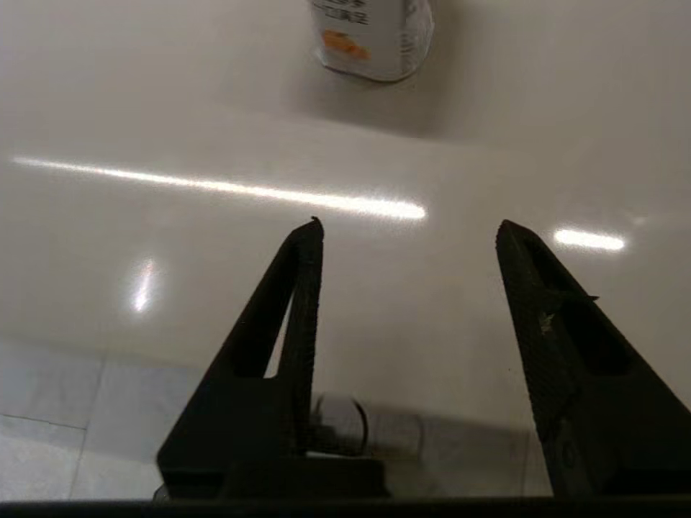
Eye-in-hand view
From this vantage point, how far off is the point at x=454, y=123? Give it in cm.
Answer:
20.3 centimetres
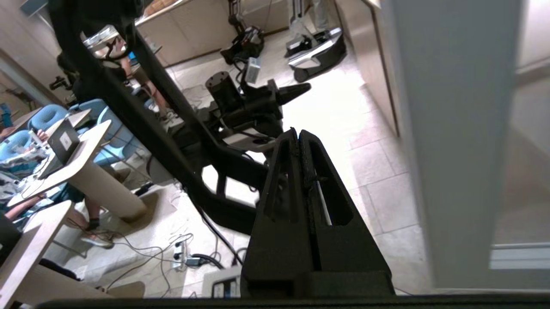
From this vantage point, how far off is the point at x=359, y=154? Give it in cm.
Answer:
194.4 centimetres
